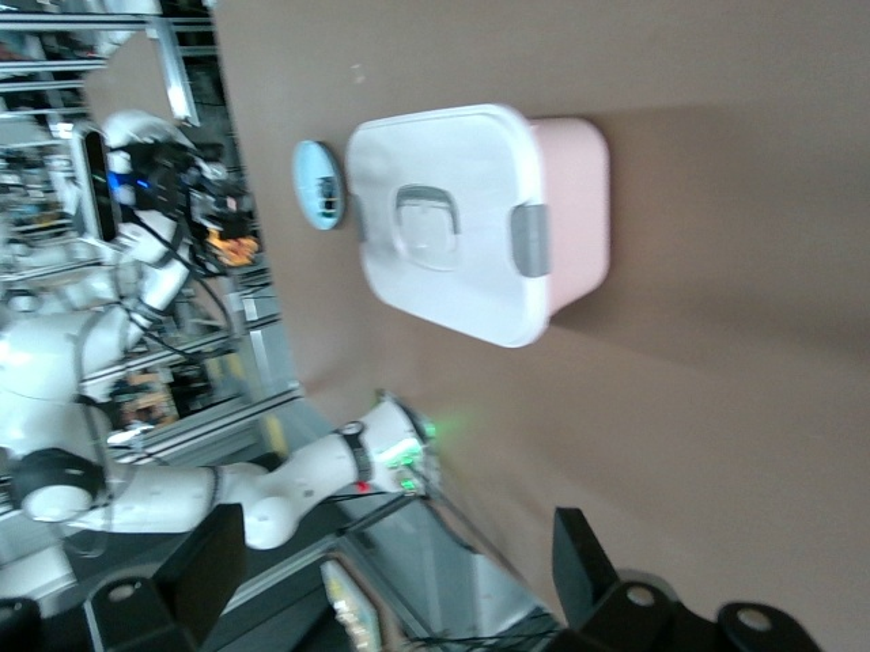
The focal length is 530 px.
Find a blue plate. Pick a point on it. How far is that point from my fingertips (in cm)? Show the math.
Where the fingertips would meet: at (403, 519), depth ≈ 16.4 cm
Blue plate: at (318, 184), depth ≈ 109.3 cm
Forward = object depth - fingertip depth = 109.3 - 16.4 = 92.9 cm
Right of the fingertips ≈ -23.8 cm
Down from the fingertips ≈ -36.0 cm
Straight-line distance = sqrt(forward^2 + right^2 + down^2) = sqrt(92.9^2 + (-23.8)^2 + (-36.0)^2) = 102.4 cm
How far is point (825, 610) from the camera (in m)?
0.51
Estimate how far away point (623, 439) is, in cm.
65.9
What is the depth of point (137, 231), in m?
0.53
